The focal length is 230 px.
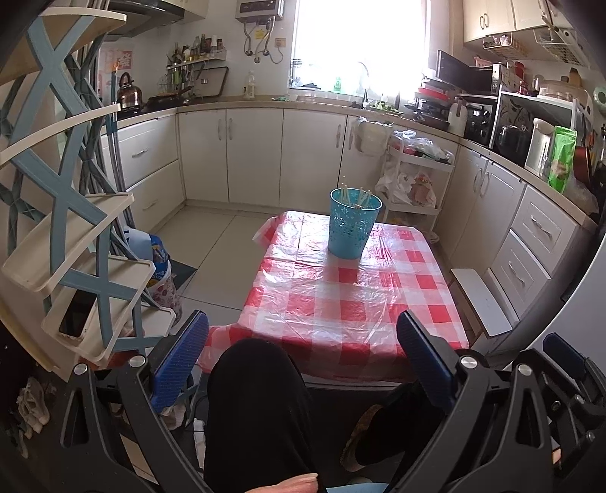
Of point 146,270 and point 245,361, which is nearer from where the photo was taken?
point 245,361

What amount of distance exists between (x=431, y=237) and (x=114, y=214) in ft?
4.97

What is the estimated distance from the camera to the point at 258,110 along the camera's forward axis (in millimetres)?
1231

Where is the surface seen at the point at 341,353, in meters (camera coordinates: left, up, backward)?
(-0.075, -0.200, -0.402)

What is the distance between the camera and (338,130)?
49.42 inches

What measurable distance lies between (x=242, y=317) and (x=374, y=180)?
125.4 cm

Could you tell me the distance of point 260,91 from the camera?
1.58 metres

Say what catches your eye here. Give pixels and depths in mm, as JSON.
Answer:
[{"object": "blue perforated holder", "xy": [353, 223], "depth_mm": 560}, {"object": "small table", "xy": [352, 303], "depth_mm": 500}]

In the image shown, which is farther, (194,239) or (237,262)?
(194,239)

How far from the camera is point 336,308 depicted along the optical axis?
1.598 feet

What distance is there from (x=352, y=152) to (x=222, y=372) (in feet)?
4.43

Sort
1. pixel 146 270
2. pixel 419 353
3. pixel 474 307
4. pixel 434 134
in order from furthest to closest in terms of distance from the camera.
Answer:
pixel 434 134 → pixel 474 307 → pixel 146 270 → pixel 419 353

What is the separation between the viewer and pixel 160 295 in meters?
0.74

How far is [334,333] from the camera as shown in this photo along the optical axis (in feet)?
1.41

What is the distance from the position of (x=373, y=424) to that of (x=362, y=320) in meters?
0.36

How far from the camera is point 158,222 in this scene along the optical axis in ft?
4.49

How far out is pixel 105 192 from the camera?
1.083 ft

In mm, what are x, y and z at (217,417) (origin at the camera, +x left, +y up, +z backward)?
(102, -210, -216)
